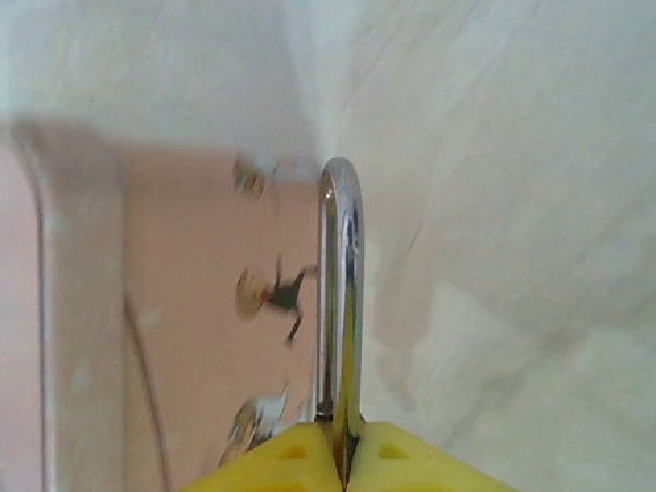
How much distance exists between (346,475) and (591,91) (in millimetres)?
99

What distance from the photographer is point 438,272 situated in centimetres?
14.0

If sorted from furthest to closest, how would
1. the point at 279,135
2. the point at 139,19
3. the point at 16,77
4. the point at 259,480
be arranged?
1. the point at 16,77
2. the point at 139,19
3. the point at 279,135
4. the point at 259,480

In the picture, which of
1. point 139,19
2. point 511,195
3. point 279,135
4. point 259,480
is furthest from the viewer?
point 139,19

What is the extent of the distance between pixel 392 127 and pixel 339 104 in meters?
0.020

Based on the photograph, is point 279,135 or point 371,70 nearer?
point 371,70

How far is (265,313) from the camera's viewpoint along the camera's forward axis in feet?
0.463

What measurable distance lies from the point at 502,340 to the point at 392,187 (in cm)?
5.1

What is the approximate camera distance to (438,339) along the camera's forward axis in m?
0.141

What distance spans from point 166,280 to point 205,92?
99 mm

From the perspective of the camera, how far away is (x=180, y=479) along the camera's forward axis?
12.1cm

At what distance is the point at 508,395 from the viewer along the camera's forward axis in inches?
5.13

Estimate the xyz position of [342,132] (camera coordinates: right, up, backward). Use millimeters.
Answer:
(4, 34, -156)

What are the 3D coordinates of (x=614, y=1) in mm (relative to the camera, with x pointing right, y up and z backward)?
(63, 54, -113)

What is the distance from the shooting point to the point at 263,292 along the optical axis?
140mm

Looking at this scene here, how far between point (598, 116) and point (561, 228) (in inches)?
1.04

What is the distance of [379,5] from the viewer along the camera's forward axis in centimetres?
14.7

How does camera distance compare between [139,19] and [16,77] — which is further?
[16,77]

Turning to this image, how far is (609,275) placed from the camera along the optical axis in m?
0.116

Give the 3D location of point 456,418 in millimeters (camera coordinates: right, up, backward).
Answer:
(35, -47, -139)

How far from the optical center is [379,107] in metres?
0.148

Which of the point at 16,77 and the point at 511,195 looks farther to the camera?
the point at 16,77

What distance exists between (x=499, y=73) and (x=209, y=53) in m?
0.107
